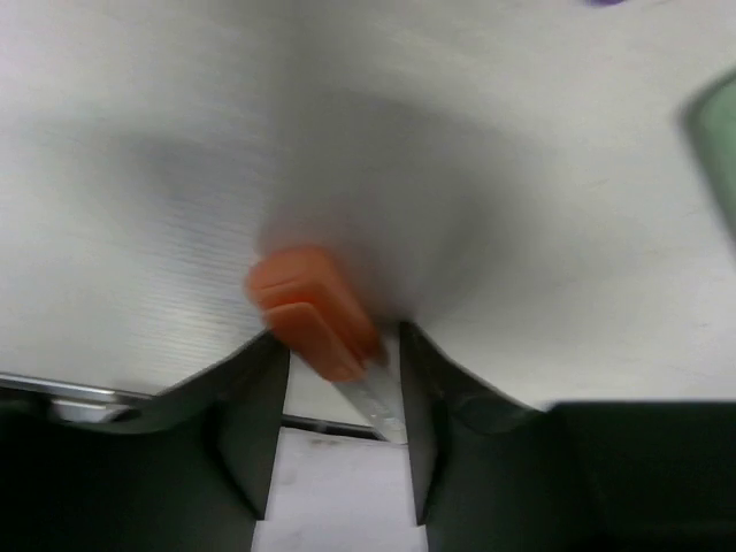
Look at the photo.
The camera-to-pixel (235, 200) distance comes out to 0.104 m.
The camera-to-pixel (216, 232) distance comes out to 0.112 m.
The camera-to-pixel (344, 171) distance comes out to 0.098 m.
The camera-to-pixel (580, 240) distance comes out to 0.114 m.
